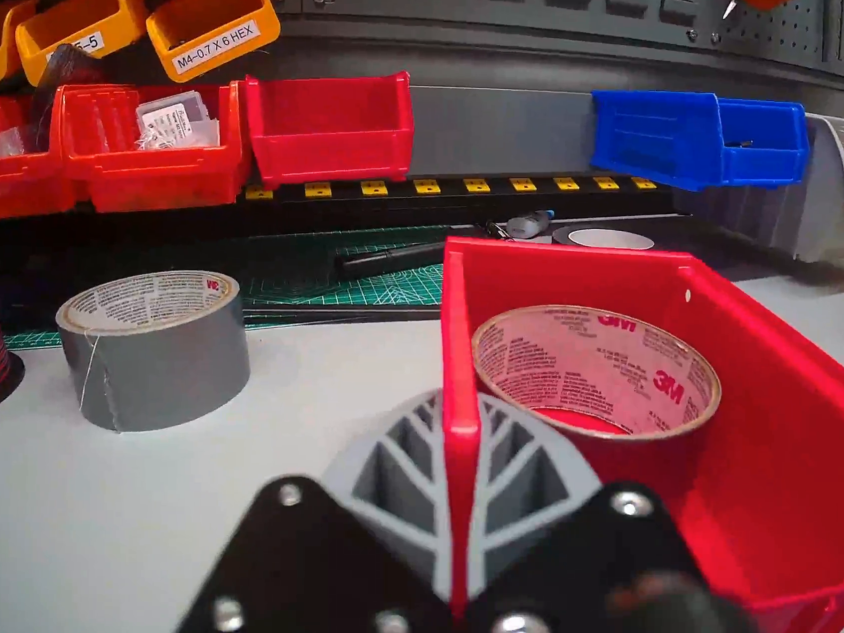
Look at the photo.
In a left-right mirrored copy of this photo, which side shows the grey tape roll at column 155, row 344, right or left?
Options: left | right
right
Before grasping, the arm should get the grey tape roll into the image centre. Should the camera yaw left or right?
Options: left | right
left
